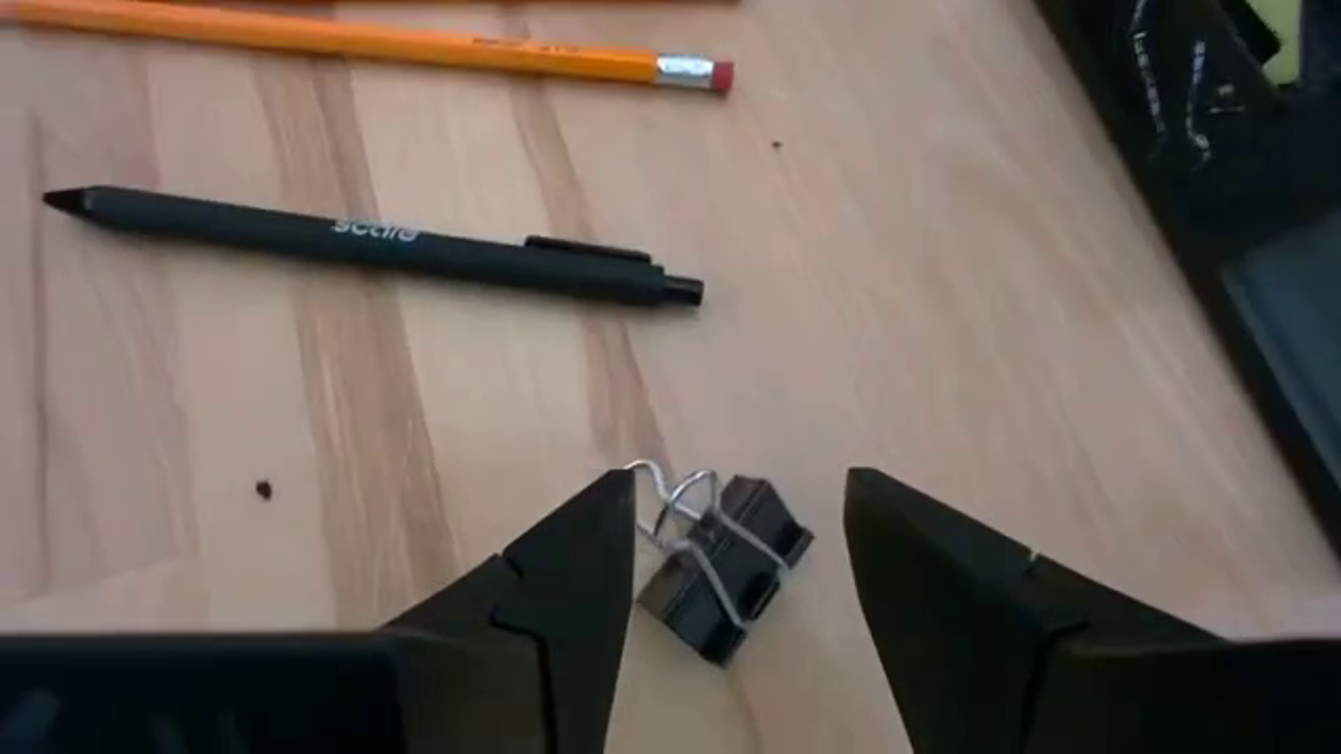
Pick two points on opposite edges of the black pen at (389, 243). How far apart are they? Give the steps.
Actual size ≈ 14.6 cm
Opposite edges: (44, 196), (702, 287)
Apparent size = √((702 - 44)² + (287 - 196)²) = 664 px
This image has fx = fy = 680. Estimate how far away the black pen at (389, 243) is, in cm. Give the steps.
Depth = focal length · actual size / apparent size = 680 · 14.6 / 664 = 15.0 cm
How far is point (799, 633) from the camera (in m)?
0.138
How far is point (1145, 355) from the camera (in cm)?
16.8
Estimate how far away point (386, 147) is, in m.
0.166
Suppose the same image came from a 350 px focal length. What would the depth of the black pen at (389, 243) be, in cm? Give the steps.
Depth = focal length · actual size / apparent size = 350 · 14.6 / 664 = 7.7 cm
